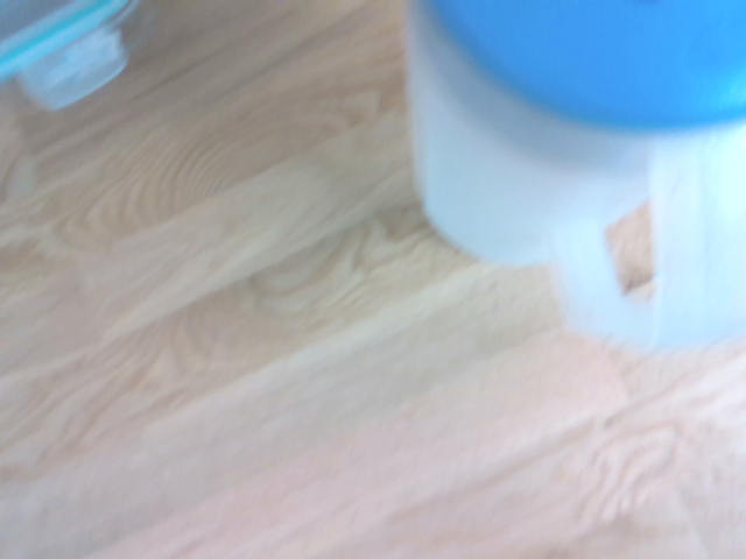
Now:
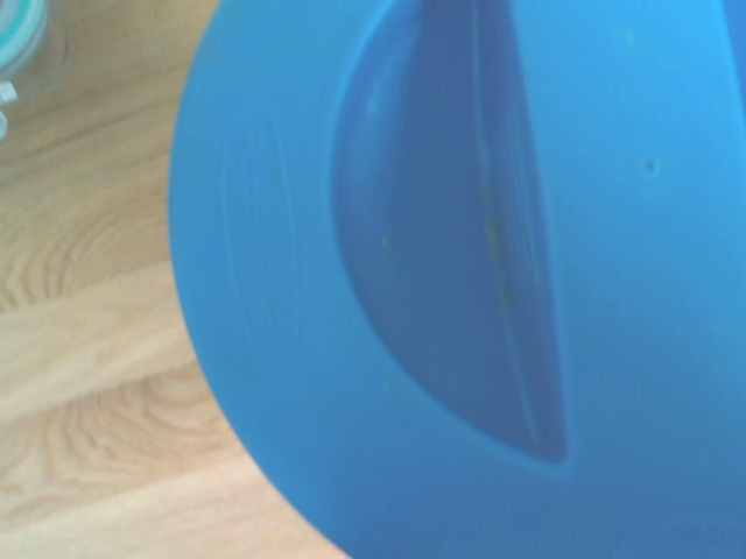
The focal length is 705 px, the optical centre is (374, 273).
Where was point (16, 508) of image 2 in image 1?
[155, 399]
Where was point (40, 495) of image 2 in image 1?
[175, 386]
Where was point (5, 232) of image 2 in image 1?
[118, 168]
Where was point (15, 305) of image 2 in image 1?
[135, 228]
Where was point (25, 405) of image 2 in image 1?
[153, 311]
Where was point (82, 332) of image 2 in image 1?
[194, 243]
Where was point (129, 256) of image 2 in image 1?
[227, 175]
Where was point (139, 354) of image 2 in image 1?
[245, 256]
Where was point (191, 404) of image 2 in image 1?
[296, 292]
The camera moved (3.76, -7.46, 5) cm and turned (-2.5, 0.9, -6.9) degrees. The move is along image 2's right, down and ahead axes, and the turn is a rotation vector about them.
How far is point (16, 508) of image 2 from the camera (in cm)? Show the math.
Match in image 1: (155, 399)
Lens distortion: small
Without the rotation = (155, 399) rotated by (2.5, -0.9, 6.9) degrees = (132, 340)
Shift in y = 340 - 508 = -168 px
Pixels from centre = 340 - 273 = 67 px
Depth = (focal length * move down - pixels from centre * move ahead) / shift = (705 * (-7.46) - 67 * 5) / (-168) = (-5259.3 - 335) / (-168) = -5594.3 / (-168) = 33.3 cm
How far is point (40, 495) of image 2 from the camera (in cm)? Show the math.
Match in image 1: (175, 386)
Lens distortion: small
Without the rotation = (175, 386) rotated by (2.5, -0.9, 6.9) degrees = (154, 330)
Shift in y = 330 - 495 = -165 px
Pixels from centre = 330 - 273 = 57 px
Depth = (focal length * move down - pixels from centre * move ahead) / shift = (705 * (-7.46) - 57 * 5) / (-165) = (-5259.3 - 285) / (-165) = -5544.3 / (-165) = 33.6 cm
